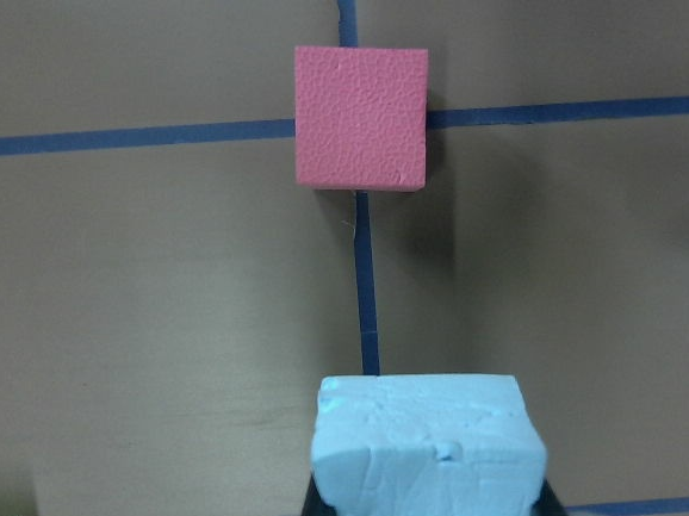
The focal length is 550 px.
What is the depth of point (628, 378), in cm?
32.8
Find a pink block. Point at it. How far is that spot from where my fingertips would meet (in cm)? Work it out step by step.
Where the fingertips would meet: at (422, 486), depth ≈ 16.0 cm
Pink block: at (359, 95), depth ≈ 24.5 cm
Forward = object depth - fingertip depth = 24.5 - 16.0 = 8.5 cm
Right of the fingertips ≈ -2.2 cm
Down from the fingertips ≈ -14.3 cm
Distance = √(forward² + right² + down²) = √(8.5² + (-2.2)² + (-14.3)²) = 16.8 cm
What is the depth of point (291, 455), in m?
0.330
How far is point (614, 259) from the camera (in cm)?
31.8
